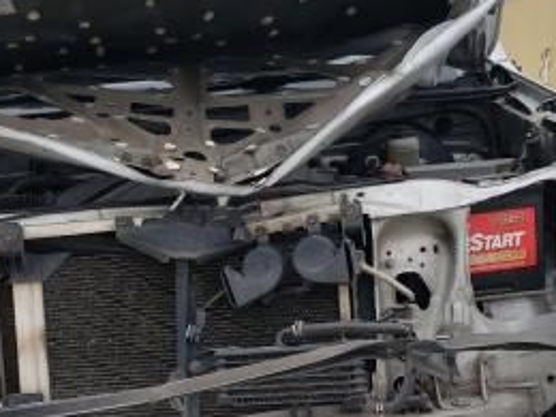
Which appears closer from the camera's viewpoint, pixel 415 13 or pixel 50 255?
pixel 50 255

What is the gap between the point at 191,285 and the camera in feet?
7.88

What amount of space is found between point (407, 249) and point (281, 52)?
1.02 metres

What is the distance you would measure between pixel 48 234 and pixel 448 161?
147 cm

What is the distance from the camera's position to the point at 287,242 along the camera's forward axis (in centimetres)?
246

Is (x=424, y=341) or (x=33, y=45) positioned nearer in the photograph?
(x=424, y=341)

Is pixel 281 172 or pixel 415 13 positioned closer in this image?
pixel 281 172

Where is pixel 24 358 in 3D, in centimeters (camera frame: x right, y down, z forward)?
(-59, 35, 239)

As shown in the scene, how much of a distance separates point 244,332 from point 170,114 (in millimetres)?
825

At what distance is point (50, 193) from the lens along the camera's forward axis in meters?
3.02

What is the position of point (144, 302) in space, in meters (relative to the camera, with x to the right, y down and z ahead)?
(-0.31, 0.22, 2.42)

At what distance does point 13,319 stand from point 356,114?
922mm

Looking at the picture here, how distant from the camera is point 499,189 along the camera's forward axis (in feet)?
8.03

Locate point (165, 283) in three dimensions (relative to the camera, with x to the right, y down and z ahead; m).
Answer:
(-0.26, 0.17, 2.43)

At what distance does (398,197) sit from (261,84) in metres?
1.02

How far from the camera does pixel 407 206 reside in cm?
242

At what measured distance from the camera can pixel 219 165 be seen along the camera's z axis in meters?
2.62

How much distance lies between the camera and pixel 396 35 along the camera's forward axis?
3.25 m

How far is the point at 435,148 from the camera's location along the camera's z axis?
3.40 m

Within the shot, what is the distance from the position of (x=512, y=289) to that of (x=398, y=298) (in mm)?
288

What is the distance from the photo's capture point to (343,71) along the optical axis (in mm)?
3158
